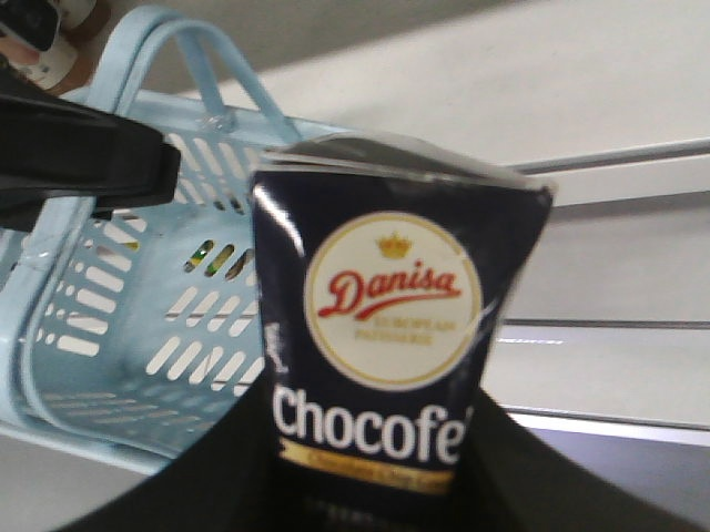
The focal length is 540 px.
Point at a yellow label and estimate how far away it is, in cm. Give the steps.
Position in the image: (413, 479)
Opposite edges: (281, 451), (448, 484)
Apparent size = sqrt((448 - 281)^2 + (484 - 451)^2) = 170 px
True size: about 2.4 cm
Distance from the camera = focal length * true size / apparent size = 540 * 2.4 / 170 = 7.6 cm
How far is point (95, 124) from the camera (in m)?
0.19
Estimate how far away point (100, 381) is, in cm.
40.0
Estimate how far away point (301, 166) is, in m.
0.07
